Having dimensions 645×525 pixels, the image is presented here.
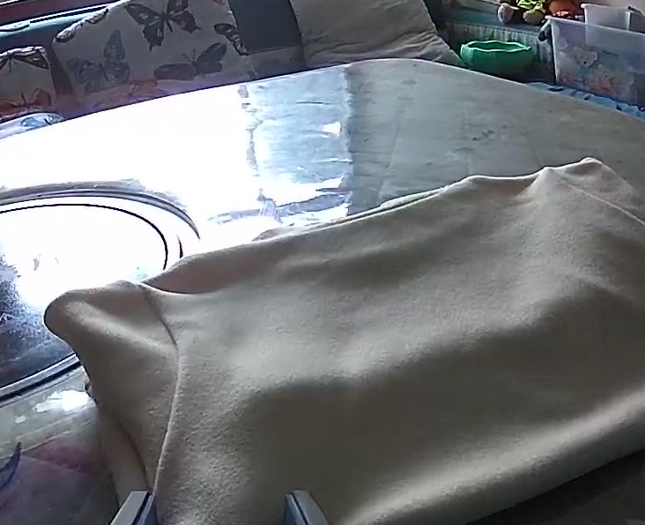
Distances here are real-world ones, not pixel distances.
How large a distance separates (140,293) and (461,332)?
0.386ft

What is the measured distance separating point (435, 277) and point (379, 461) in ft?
0.323

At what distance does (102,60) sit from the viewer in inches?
76.50

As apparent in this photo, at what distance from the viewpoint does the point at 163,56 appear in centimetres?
202.3

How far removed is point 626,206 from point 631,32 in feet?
6.476

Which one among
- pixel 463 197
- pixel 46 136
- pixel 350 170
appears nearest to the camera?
pixel 463 197

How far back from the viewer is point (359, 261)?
0.877ft

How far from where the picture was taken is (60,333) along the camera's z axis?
21.8 cm

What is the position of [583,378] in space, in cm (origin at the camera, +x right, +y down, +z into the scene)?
(9.3, 3.8, 21.6)

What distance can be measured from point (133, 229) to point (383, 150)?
202mm

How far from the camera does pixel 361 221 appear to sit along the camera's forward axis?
28.8 cm

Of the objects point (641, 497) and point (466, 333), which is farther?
point (466, 333)

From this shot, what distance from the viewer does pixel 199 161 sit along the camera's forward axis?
0.481 meters

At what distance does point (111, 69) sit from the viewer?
77.04 inches

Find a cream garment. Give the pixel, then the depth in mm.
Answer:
[394, 365], 209 mm

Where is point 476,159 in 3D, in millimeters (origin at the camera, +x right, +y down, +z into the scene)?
(113, -76, 468)

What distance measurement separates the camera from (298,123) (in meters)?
0.569

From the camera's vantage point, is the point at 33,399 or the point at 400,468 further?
the point at 33,399
